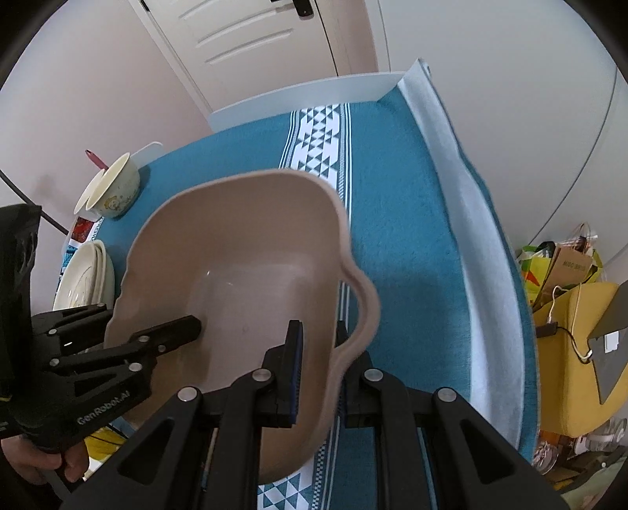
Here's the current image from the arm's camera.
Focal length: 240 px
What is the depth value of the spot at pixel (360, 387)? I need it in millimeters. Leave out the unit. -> 75
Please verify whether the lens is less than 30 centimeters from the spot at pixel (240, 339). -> yep
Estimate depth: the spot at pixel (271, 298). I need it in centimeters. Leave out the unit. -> 15.7
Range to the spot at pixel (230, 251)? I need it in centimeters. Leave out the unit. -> 16.7
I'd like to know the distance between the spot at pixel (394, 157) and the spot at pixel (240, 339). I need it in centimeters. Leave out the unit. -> 19.1
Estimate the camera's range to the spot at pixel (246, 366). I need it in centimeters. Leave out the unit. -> 14.2
